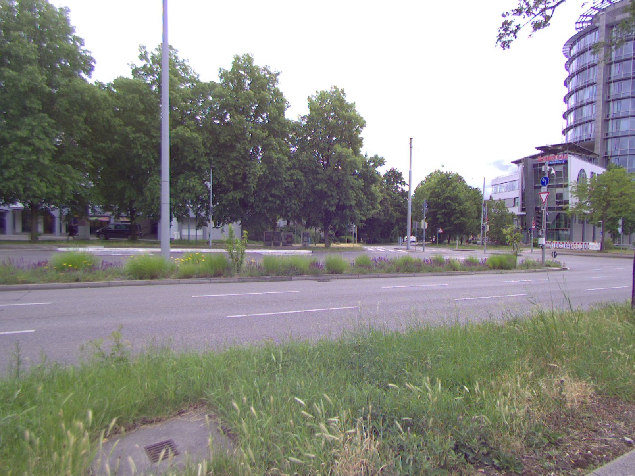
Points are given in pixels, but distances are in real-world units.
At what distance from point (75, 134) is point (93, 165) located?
161 inches

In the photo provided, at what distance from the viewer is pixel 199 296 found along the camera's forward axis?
9.59 m

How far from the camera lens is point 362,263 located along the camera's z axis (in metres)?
17.0

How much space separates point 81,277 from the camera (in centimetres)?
1202

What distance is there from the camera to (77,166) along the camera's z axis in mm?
27499

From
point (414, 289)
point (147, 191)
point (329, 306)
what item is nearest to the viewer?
point (329, 306)

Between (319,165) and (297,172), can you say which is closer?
(297,172)

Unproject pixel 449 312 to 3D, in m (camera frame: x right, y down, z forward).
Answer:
(2.69, 1.47, 7.87)

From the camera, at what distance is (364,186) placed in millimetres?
36594

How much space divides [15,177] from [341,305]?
950 inches

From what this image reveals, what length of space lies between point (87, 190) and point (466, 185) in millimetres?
56602

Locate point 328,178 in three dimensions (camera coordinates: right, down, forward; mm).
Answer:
(1010, -4964, 34110)

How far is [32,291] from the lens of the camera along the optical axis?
1013 cm

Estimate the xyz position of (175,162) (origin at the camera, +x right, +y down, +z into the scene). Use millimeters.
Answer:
(-11167, -5681, 31148)

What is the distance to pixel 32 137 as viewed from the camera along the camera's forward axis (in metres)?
23.7

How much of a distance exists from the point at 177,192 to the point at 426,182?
1969 inches

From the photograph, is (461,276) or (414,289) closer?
(414,289)

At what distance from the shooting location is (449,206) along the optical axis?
61.2 meters

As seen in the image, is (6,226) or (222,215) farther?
(6,226)

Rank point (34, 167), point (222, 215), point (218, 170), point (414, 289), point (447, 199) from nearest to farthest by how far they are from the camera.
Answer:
point (414, 289)
point (34, 167)
point (218, 170)
point (222, 215)
point (447, 199)

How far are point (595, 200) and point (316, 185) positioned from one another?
38.5m

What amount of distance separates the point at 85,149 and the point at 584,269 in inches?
1279

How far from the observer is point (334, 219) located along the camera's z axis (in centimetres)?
3524
